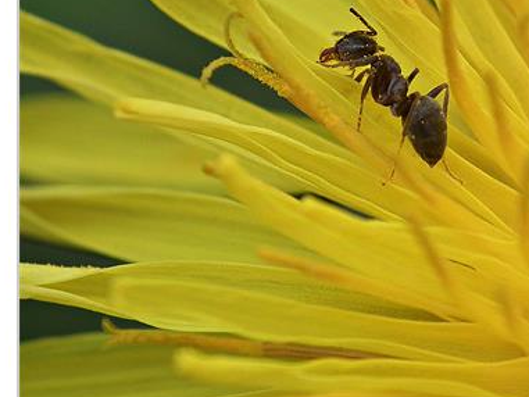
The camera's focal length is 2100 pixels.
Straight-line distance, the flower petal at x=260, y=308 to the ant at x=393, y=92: 0.6 cm.
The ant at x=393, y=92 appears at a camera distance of 5.3 cm.
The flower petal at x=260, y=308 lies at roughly 5.2 cm from the camera.
